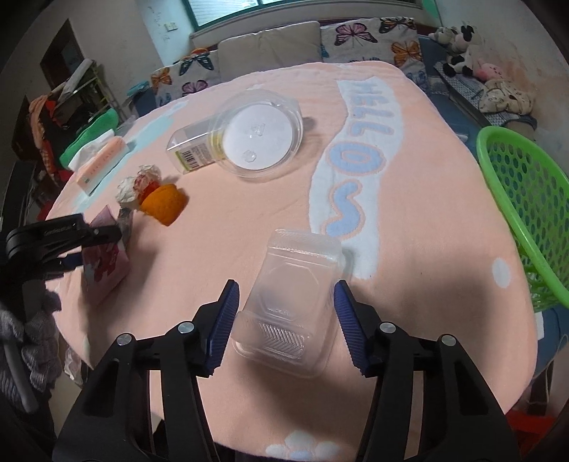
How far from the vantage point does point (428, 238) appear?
0.444 feet

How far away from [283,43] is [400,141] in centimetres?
107.6

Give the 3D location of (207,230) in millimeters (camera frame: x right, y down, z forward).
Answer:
(-71, 1, 187)

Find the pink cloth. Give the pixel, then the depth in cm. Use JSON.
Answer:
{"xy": [248, 220], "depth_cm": 18.2}

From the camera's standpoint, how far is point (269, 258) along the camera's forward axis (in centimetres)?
14.4

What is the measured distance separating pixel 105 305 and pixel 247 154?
0.224m

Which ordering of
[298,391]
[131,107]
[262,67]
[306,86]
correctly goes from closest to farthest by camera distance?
[298,391]
[306,86]
[262,67]
[131,107]

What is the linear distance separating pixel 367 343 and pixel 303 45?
1.236 metres

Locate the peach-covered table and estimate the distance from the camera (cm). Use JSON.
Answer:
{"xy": [408, 284], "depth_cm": 12.2}

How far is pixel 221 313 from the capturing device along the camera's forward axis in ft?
0.285

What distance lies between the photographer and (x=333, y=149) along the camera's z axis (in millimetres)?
215

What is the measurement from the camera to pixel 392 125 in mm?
223

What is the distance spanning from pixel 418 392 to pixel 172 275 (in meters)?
0.200

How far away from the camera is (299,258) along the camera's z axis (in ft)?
0.449

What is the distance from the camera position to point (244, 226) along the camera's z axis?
18.0 cm

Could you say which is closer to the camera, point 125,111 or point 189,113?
point 189,113

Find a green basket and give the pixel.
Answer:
(515, 213)

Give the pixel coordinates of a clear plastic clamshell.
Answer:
(292, 305)

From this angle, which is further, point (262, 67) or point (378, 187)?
point (262, 67)

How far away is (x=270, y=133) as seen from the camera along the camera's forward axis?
0.209m

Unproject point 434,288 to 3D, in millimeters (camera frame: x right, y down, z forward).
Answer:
(96, 38, 115)
